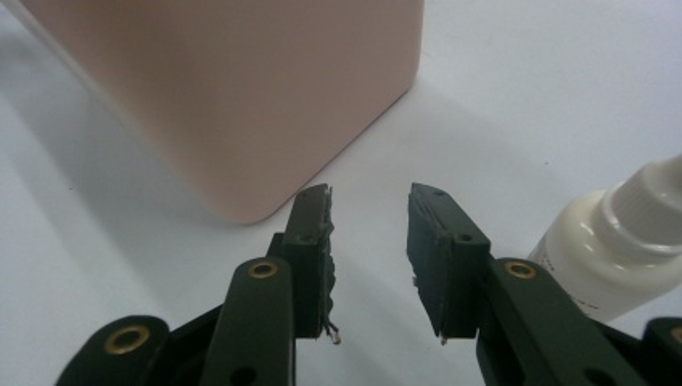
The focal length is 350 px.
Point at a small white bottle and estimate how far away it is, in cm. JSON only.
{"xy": [620, 242], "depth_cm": 8.3}
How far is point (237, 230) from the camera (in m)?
0.17
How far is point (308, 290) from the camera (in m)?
0.07
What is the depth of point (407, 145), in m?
0.19
